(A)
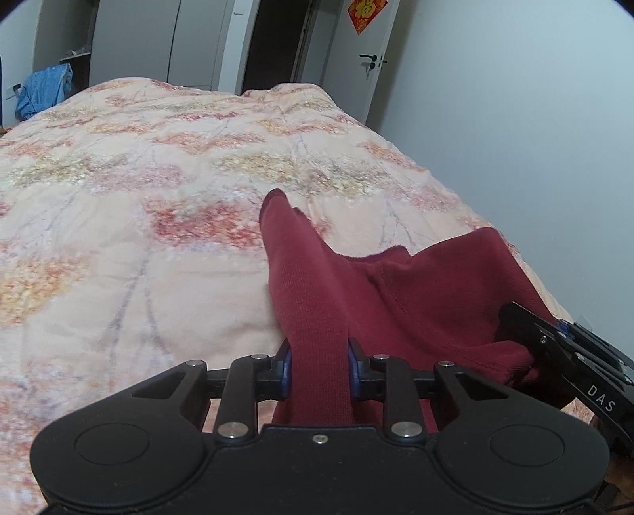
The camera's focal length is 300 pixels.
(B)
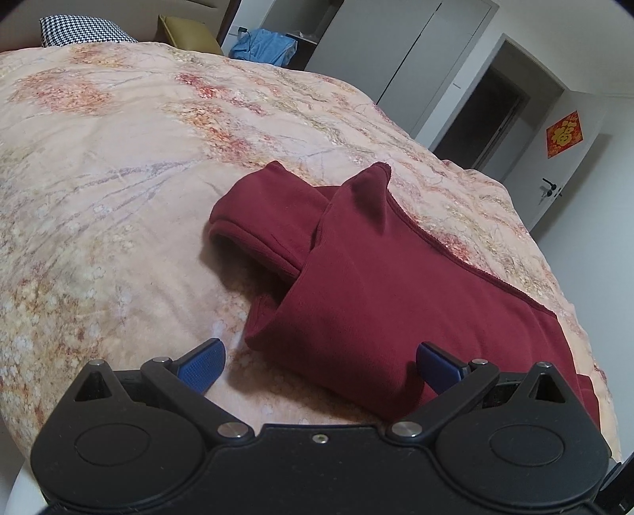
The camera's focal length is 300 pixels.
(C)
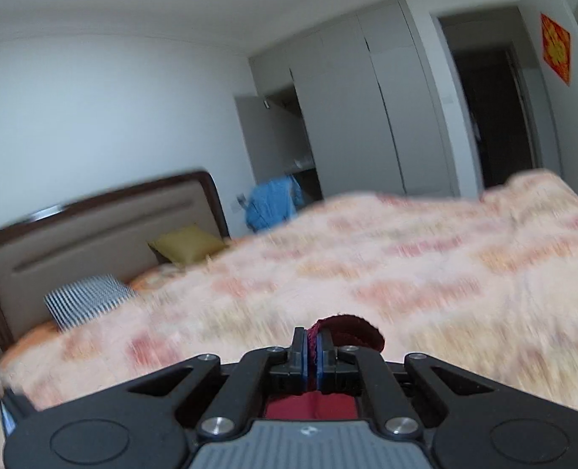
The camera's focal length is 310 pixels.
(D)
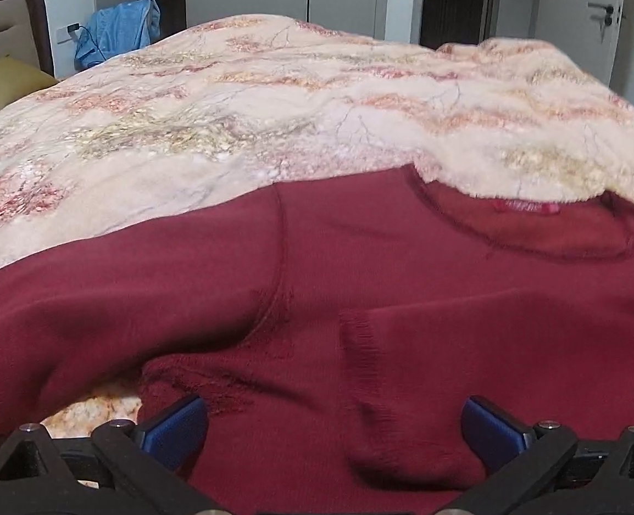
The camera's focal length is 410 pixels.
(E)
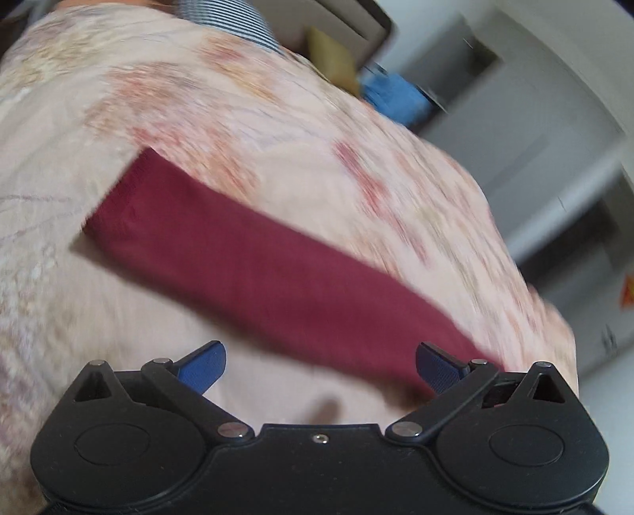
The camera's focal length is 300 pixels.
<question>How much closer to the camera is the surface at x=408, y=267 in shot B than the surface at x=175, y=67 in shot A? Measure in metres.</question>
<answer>1.660 m.</answer>
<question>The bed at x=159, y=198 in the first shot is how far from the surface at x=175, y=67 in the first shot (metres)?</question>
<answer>~2.537 m.</answer>
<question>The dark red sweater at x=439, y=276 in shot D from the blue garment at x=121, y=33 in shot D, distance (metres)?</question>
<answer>~2.533 m.</answer>
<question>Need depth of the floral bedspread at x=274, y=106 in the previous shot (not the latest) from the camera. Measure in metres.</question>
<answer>~0.504 m.</answer>
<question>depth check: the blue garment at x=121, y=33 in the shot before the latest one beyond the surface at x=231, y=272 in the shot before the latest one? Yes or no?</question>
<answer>Yes.</answer>
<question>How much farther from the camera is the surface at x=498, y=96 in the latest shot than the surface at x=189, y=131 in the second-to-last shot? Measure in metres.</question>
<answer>1.618 m.</answer>
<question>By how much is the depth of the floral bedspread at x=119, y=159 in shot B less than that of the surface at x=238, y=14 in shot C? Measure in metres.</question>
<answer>2.264 m.</answer>
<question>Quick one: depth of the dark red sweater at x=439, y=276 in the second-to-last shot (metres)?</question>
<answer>~0.209 m.</answer>
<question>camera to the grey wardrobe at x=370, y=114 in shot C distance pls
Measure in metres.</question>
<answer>~2.600 m.</answer>
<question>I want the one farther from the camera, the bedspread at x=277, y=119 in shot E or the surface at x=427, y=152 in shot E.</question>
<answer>The surface at x=427, y=152 in shot E.</answer>
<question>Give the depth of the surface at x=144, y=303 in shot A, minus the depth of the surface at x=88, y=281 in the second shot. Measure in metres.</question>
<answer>0.124 m.</answer>
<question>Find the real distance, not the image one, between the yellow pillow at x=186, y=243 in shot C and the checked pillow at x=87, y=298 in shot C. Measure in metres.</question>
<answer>~0.780 m.</answer>
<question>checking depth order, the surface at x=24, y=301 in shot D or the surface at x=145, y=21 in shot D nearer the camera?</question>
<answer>The surface at x=24, y=301 in shot D.</answer>
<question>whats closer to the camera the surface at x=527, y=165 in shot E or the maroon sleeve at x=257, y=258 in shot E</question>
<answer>The maroon sleeve at x=257, y=258 in shot E.</answer>
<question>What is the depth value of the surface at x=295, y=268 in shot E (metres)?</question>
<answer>~0.193 m.</answer>
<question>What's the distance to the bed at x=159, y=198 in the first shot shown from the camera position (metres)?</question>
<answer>~0.384 m.</answer>
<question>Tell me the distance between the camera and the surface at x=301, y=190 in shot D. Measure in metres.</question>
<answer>~0.274 m.</answer>
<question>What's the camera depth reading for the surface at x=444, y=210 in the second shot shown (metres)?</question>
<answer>~0.556 m.</answer>
